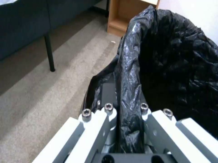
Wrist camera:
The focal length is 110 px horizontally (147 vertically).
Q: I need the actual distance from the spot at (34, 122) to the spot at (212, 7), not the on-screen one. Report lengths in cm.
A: 155.8cm
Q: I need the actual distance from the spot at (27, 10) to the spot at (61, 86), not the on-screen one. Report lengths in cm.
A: 29.2cm
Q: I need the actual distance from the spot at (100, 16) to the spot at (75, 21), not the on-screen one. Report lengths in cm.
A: 34.0cm
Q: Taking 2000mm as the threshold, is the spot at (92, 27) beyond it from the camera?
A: no
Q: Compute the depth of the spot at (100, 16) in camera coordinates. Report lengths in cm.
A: 132.3cm
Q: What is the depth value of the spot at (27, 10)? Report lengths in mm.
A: 398mm
